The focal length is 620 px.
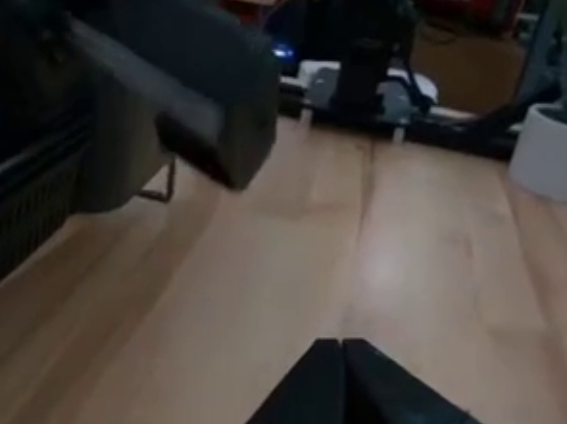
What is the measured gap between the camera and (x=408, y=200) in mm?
577

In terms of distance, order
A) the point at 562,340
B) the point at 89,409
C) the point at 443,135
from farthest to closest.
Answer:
the point at 443,135
the point at 562,340
the point at 89,409

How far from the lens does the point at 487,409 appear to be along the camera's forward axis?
1.077 feet

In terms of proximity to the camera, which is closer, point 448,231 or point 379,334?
point 379,334

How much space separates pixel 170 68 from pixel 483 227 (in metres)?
0.469

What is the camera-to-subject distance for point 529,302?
440mm

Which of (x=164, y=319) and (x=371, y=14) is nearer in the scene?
(x=164, y=319)

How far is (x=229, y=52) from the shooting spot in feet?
0.418

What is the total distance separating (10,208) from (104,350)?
0.351 feet

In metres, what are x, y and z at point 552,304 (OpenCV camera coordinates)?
(0.196, 0.067, 0.445)

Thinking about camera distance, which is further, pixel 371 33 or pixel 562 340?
pixel 371 33

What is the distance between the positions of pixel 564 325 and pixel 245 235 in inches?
9.25

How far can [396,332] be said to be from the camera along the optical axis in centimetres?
38.2

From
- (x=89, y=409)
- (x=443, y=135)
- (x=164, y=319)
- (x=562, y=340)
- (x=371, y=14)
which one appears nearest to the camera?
(x=89, y=409)

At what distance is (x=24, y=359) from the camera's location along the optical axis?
309 millimetres

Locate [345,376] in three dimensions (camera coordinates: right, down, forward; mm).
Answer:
(9, 24, 87)

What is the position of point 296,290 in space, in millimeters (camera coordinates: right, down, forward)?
(9, 52, 409)

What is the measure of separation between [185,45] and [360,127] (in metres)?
0.625

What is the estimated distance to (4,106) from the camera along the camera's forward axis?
174 millimetres

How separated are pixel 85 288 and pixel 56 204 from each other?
83mm

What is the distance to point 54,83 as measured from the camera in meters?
0.160

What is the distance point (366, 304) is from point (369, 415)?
1.090 feet

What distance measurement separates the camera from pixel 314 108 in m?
0.743
